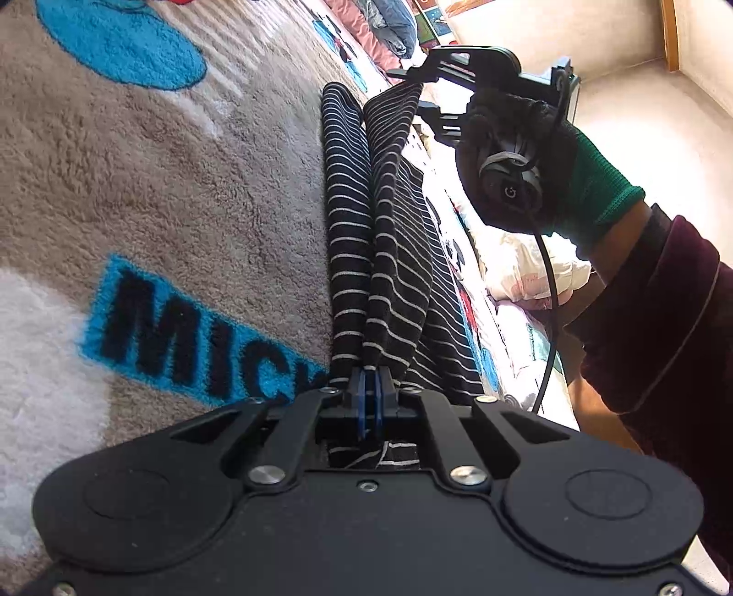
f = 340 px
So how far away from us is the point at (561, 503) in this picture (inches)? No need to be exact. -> approx. 2 in
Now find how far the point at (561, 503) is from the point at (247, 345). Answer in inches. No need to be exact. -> approx. 4 in
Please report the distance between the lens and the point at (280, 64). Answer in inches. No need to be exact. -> approx. 10 in
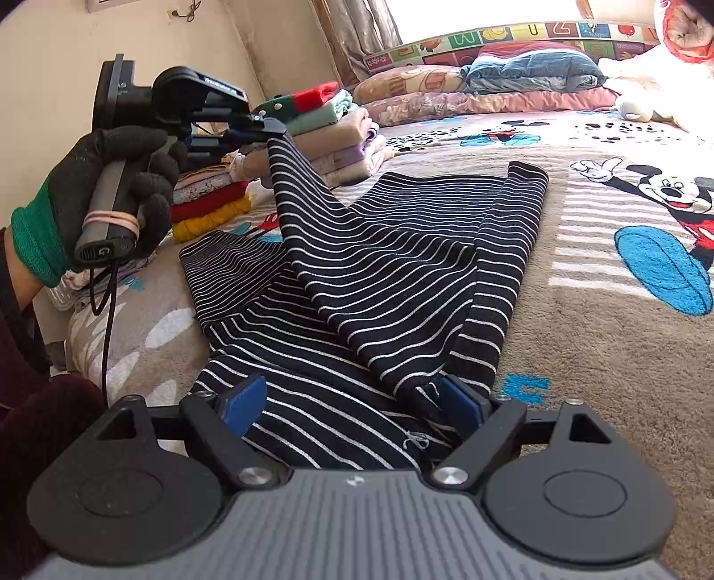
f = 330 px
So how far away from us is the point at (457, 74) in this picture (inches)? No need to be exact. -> approx. 44 in
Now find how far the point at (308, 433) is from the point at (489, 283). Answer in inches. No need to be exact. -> approx. 6 in
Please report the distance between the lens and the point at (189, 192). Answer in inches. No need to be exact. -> approx. 24 in
